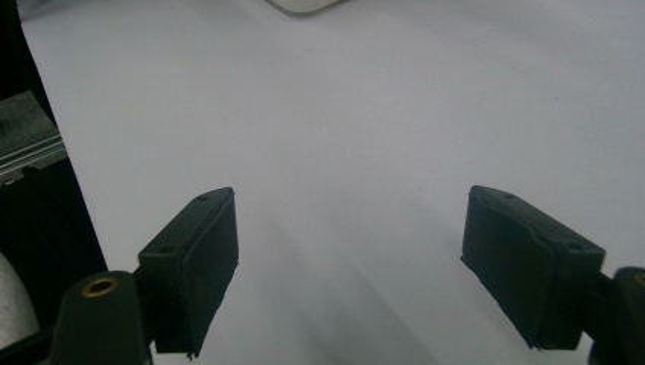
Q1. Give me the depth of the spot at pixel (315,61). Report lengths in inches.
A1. Approximately 9.2 in.

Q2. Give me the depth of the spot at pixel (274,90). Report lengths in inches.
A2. Approximately 8.5 in.

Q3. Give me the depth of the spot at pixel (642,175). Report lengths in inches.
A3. Approximately 6.6 in.

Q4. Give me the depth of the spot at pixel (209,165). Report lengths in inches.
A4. Approximately 7.1 in.

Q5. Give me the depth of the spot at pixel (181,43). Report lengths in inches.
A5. Approximately 9.9 in.

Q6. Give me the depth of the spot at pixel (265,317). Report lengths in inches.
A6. Approximately 5.2 in.

